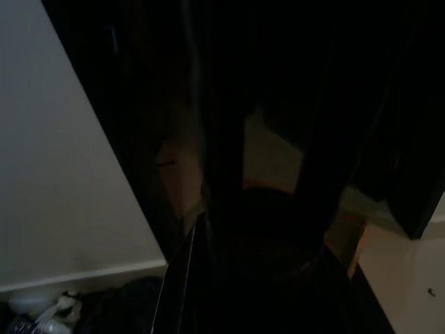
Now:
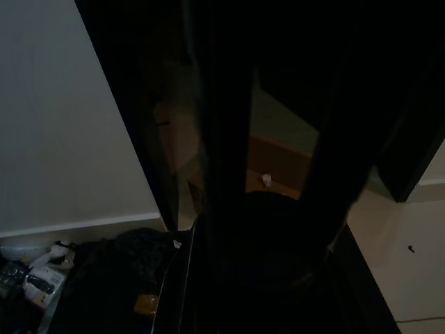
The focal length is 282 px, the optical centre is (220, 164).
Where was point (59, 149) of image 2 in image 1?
[64, 204]
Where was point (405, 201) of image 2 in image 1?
[419, 238]
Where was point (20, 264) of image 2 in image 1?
[27, 318]
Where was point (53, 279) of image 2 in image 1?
[59, 332]
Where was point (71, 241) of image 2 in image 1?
[79, 291]
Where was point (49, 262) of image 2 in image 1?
[56, 315]
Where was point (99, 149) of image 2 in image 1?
[102, 203]
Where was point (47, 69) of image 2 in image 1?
[52, 133]
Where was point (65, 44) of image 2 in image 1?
[67, 111]
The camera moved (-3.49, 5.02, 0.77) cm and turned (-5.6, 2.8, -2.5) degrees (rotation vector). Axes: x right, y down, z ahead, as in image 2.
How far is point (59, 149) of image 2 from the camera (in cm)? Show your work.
Same point in image 1: (64, 204)
Lens distortion: small
With the camera's turn undone = (64, 204) rotated by (5.6, -2.8, 2.5) degrees = (46, 170)
Parallax in y = 170 - 149 = 21 px
Pixels from centre = 170 - 164 = 6 px
Depth = (focal length * move down - pixels from centre * move ahead) / parallax = (282 * 5.02 - 6 * 0.77) / 21 = (1415.64 - 4.62) / 21 = 1411.02 / 21 = 67.2 cm
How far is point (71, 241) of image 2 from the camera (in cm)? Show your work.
Same point in image 1: (79, 291)
Lens distortion: small
With the camera's turn undone = (79, 291) rotated by (5.6, -2.8, 2.5) degrees = (62, 256)
Parallax in y = 256 - 241 = 15 px
Pixels from centre = 256 - 164 = 92 px
Depth = (focal length * move down - pixels from centre * move ahead) / parallax = (282 * 5.02 - 92 * 0.77) / 15 = (1415.64 - 70.84) / 15 = 1344.8 / 15 = 89.7 cm
